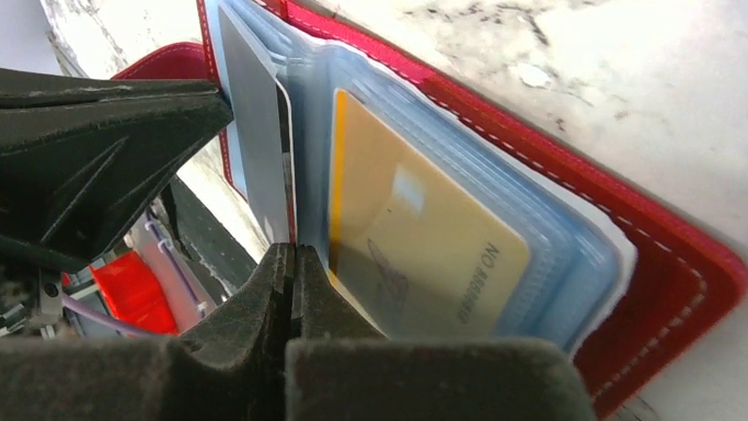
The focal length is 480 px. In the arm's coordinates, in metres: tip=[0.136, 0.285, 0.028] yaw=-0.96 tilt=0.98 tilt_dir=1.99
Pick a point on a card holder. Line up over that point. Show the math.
Card holder: pixel (689, 283)
Spot straight below the gripper: (340, 231)
Offset right in the picture ≈ 0.082 m
Offset up in the picture ≈ 0.059 m (measured in the arm's xy plane; from this camera angle, the point appears below the landing spot)
Picture right, in the arm's axes = (cos(yaw), sin(yaw)) = (cos(-0.96), sin(-0.96)) = (0.574, -0.819)
Picture up, in the arm's axes = (-sin(yaw), cos(yaw)) = (0.819, 0.574)
Move = offset right × picture right + offset up × picture up = 0.082 × (0.574, -0.819) + 0.059 × (0.819, 0.574) = (0.095, -0.033) m
New position = tip + move = (0.136, 0.285) + (0.095, -0.033) = (0.231, 0.252) m
Distance to move = √(0.095² + (-0.033)²) = 0.101 m
Lined up before the move (within 0.02 m)? 0.101 ≥ 0.02, so no
